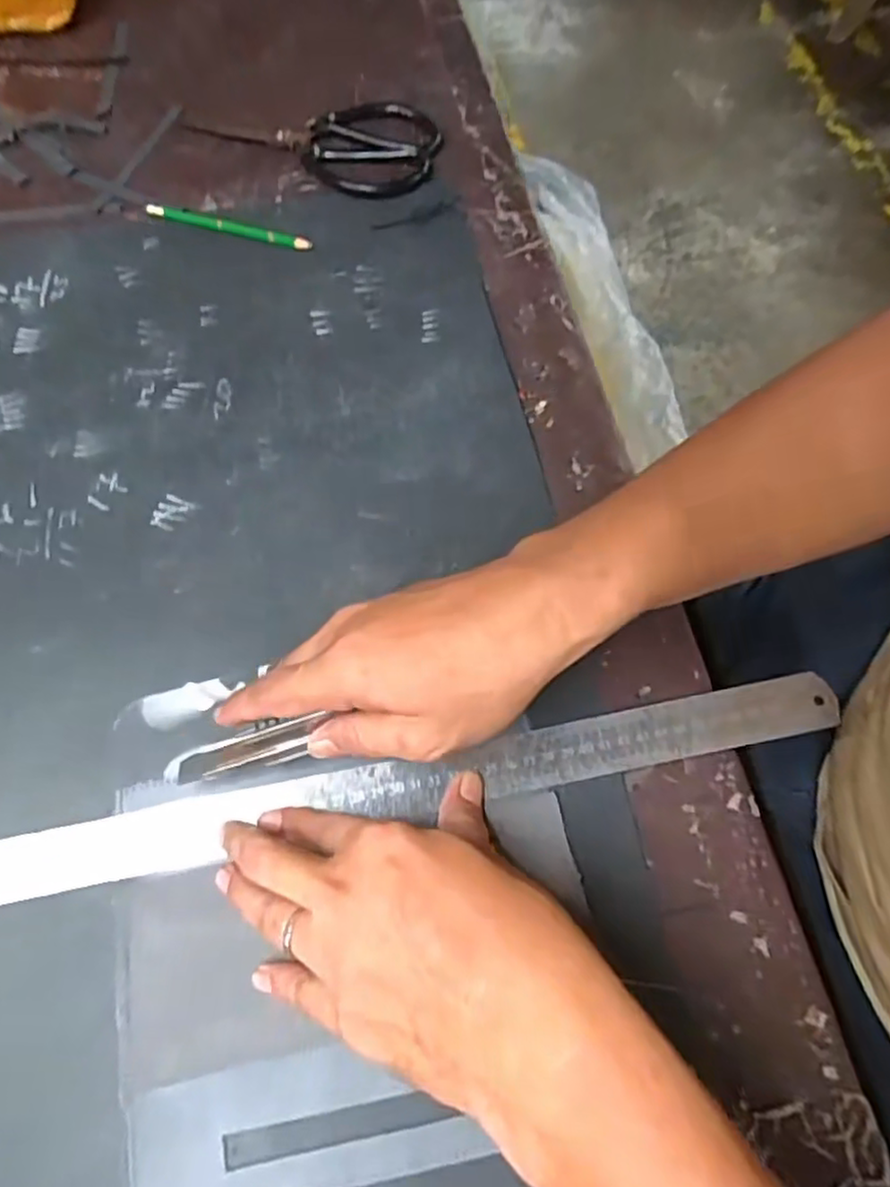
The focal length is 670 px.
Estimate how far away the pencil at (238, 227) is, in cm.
51.9
